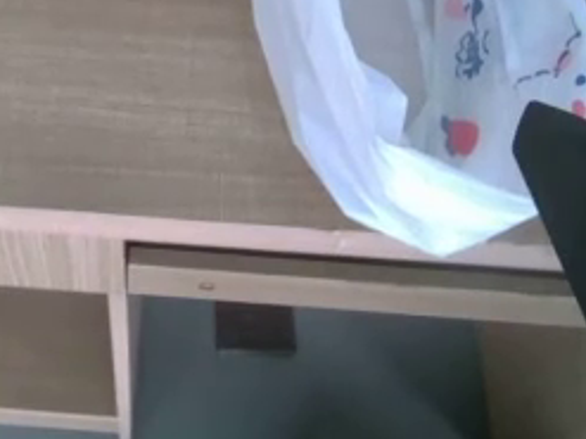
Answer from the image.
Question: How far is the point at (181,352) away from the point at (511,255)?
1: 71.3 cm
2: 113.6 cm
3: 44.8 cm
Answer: 1: 71.3 cm

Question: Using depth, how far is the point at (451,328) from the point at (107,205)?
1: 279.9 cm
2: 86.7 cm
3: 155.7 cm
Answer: 2: 86.7 cm

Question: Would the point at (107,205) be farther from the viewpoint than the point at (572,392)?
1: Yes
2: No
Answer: 2: No

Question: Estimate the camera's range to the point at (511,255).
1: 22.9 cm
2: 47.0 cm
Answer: 2: 47.0 cm

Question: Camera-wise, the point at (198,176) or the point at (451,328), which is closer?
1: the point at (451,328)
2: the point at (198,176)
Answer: 2: the point at (198,176)

